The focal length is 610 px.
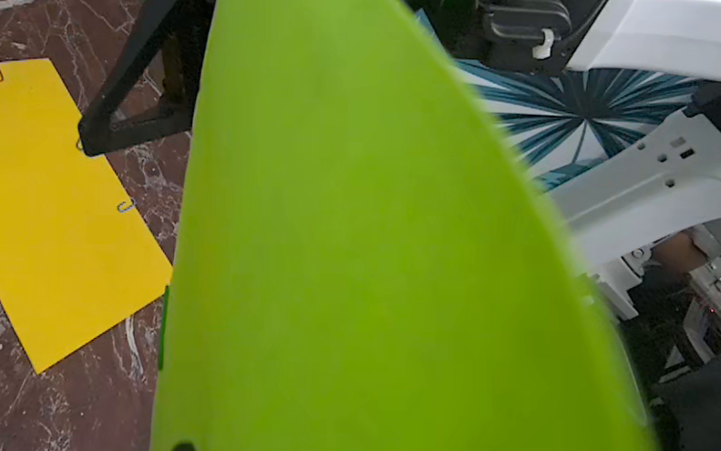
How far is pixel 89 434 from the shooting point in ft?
1.182

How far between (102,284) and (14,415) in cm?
11.1

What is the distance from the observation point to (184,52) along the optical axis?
259mm

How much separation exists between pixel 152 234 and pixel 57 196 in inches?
3.49

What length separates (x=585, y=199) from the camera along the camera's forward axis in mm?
522

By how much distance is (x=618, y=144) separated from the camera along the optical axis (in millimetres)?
906

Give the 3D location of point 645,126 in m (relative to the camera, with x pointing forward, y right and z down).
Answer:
(0.892, 0.347, -0.128)

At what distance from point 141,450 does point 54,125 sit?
235 mm

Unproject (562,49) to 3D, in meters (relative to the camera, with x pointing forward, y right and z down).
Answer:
(0.346, 0.100, -0.088)

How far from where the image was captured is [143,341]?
0.426 meters

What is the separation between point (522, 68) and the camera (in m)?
0.335

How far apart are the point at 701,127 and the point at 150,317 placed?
407 millimetres

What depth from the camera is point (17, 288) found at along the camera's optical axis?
0.356 m

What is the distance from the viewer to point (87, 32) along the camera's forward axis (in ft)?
1.774

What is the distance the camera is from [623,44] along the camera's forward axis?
36.8 cm

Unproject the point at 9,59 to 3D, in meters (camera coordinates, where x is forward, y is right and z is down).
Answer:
(0.436, -0.282, -0.123)
